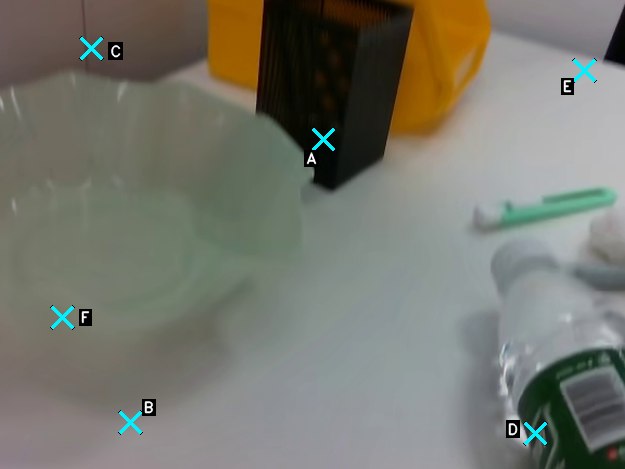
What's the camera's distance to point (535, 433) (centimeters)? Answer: 26.0 centimetres
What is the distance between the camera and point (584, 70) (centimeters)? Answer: 70.9 centimetres
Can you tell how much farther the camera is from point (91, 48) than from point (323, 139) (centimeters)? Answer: 10.9 centimetres
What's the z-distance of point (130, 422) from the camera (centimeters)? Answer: 27.6 centimetres
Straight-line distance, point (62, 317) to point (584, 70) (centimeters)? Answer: 60.3 centimetres
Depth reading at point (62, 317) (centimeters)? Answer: 32.0 centimetres
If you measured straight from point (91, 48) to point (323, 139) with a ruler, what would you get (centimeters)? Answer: 23.3 centimetres
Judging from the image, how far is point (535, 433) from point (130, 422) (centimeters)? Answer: 16.3 centimetres
